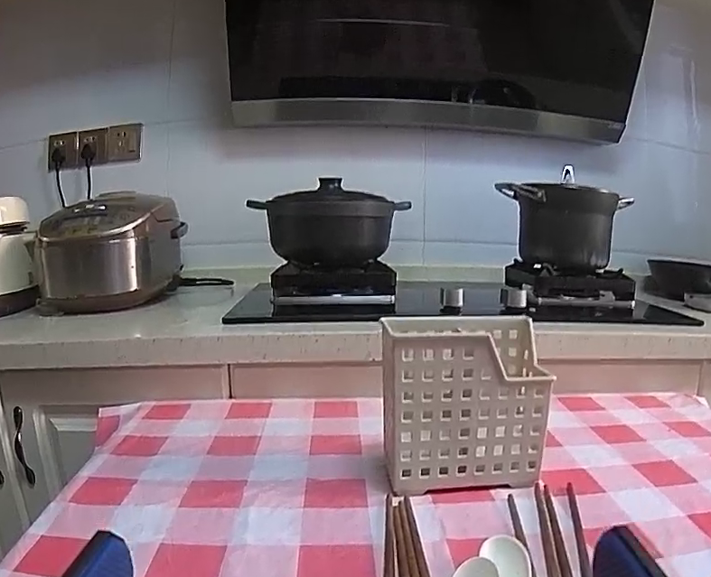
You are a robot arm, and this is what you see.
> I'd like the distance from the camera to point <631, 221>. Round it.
Estimated at 135 centimetres.
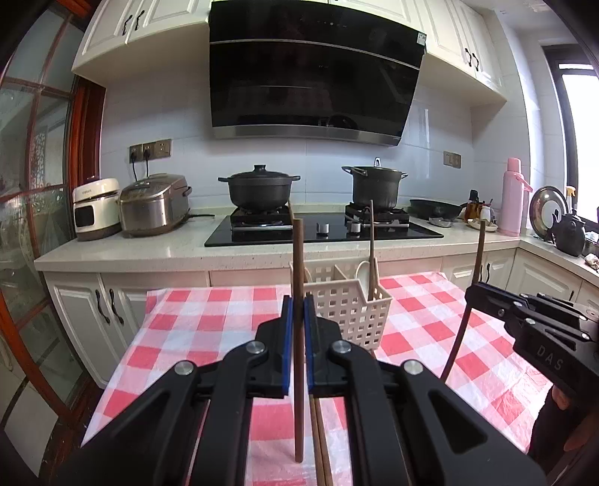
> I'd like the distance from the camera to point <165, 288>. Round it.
Estimated at 56 centimetres.
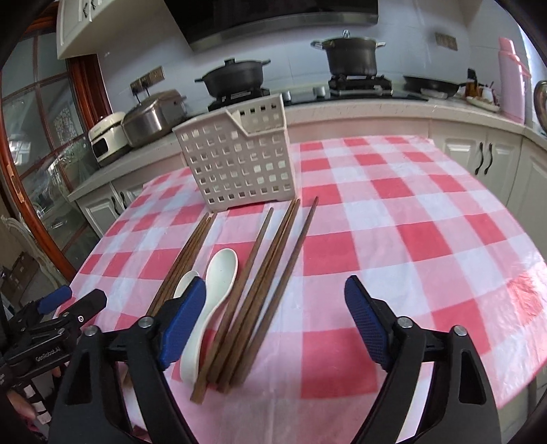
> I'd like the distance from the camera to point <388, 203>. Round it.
Estimated at 26 centimetres.
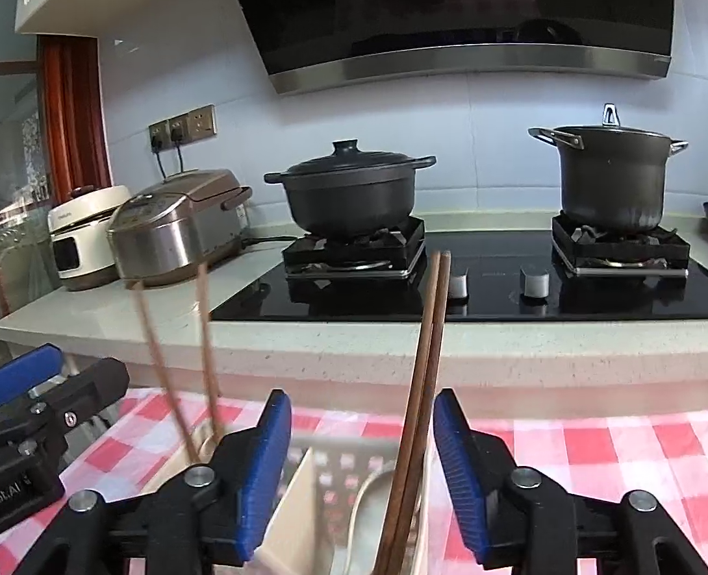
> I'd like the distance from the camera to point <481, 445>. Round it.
Estimated at 9 centimetres.
